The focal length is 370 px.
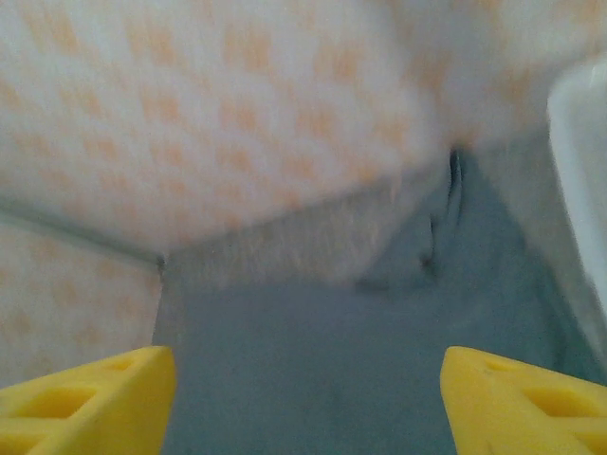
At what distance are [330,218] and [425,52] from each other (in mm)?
288

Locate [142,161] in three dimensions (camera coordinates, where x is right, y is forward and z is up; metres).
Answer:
(-0.244, 0.548, 0.093)

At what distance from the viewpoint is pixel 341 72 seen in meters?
0.39

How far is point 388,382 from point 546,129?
360 mm

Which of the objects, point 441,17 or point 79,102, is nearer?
point 441,17

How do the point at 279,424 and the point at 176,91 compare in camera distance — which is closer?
the point at 176,91

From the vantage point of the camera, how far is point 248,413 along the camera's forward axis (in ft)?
1.77

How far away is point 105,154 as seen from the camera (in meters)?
0.54

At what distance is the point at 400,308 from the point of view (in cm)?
46.6

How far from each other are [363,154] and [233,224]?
318mm

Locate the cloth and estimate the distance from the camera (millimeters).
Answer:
[360, 360], 471 millimeters

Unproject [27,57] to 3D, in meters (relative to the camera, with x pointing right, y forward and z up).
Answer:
(-0.295, 0.387, 0.176)

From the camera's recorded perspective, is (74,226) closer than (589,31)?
No

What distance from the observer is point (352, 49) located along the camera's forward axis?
365mm

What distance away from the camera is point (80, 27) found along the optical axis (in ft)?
1.16

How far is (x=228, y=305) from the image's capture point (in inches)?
25.53

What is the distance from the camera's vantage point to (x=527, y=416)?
60 mm

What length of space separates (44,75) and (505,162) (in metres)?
0.55
